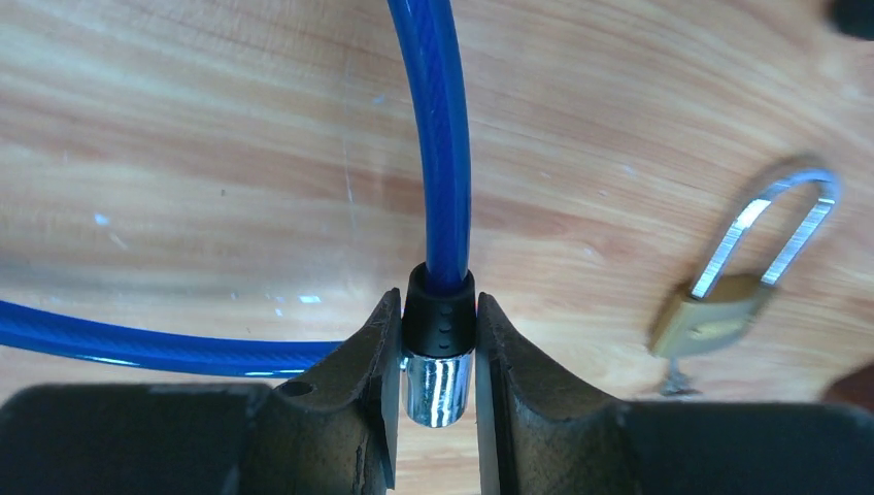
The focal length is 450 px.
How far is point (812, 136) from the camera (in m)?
0.17
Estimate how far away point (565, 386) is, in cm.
7.7
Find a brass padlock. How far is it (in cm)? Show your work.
Pixel: (708, 315)
Endpoints: (678, 357), (820, 160)
Size in the image = √((820 − 678)² + (357 − 160)²) = 243 px
True size ≈ 11.5 cm
Distance from the camera = focal length × true size ÷ size in the image = 450 × 11.5 ÷ 243 = 21.3 cm
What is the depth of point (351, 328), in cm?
18.8
